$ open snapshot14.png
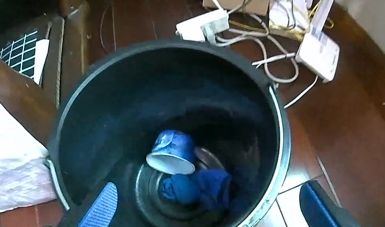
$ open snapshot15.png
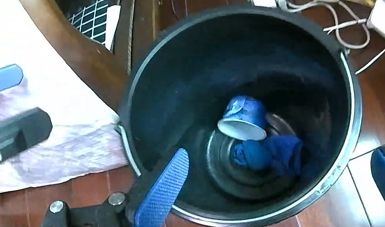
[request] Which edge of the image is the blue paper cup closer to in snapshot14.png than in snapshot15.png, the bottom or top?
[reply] bottom
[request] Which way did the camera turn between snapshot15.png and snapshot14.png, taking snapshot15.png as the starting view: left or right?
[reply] right
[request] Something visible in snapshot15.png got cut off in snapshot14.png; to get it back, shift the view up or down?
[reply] down
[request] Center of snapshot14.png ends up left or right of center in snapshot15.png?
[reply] right
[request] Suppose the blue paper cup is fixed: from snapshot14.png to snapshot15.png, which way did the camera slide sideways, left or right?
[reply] left
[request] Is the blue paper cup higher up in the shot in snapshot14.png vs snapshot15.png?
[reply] no
